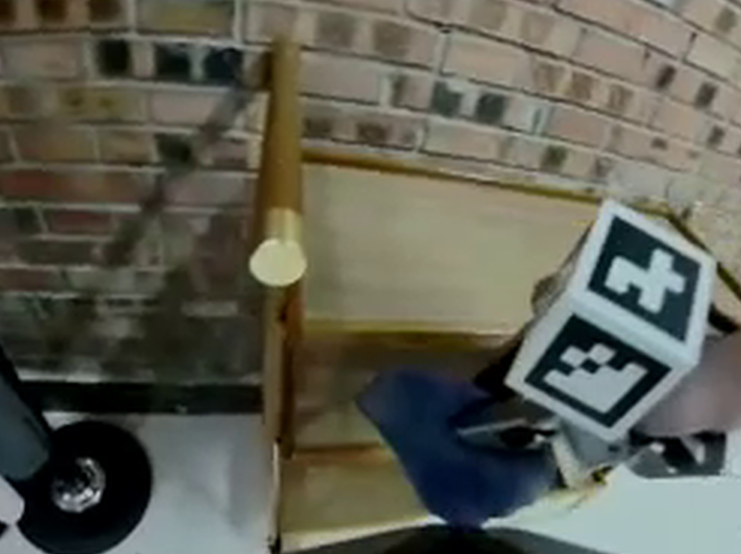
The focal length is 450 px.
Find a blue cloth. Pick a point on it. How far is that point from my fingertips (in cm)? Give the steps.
Where the fingertips would meet: at (470, 517), depth ~ 11.0 cm
Blue cloth: at (465, 486), depth ~ 30.0 cm
Forward = object depth - fingertip depth = 30.0 - 11.0 = 19.0 cm
Right of the fingertips ~ 1.0 cm
Down from the fingertips ~ 6.9 cm
Total distance = sqrt(forward**2 + right**2 + down**2) = sqrt(19.0**2 + 1.0**2 + 6.9**2) = 20.2 cm
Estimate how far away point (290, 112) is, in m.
0.316
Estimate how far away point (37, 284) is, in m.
0.602
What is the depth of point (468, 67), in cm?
54.8
